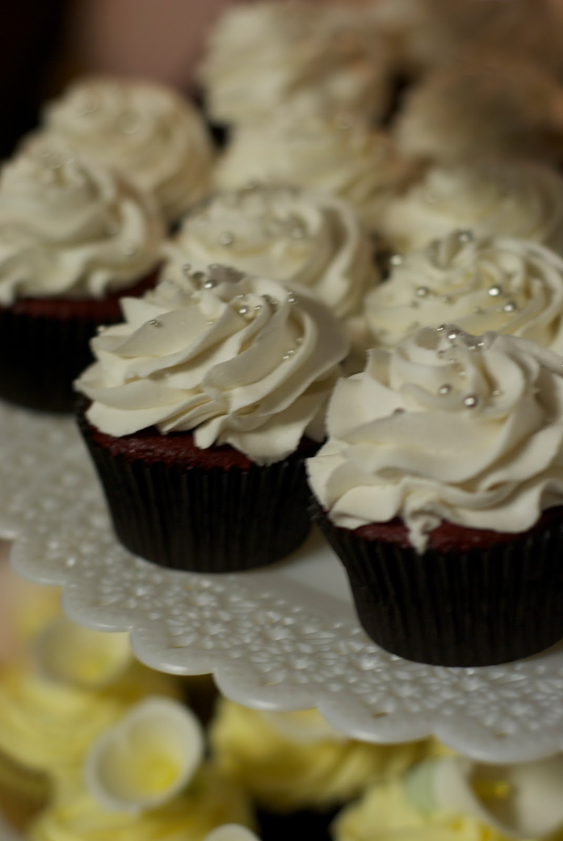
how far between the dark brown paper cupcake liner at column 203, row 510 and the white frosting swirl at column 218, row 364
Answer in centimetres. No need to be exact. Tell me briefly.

Close to 4 centimetres.

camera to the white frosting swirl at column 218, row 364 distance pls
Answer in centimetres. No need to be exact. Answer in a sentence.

Its depth is about 37 centimetres.

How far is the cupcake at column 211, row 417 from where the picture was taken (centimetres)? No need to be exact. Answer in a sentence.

The depth is 38 centimetres.

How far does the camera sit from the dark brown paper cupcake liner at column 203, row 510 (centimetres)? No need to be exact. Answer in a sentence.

It's roughly 39 centimetres from the lens.

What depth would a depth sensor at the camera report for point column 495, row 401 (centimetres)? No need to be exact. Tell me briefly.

About 34 centimetres.

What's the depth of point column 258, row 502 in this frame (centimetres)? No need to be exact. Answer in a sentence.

I'd estimate 39 centimetres.

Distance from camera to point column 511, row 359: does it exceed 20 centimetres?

Yes

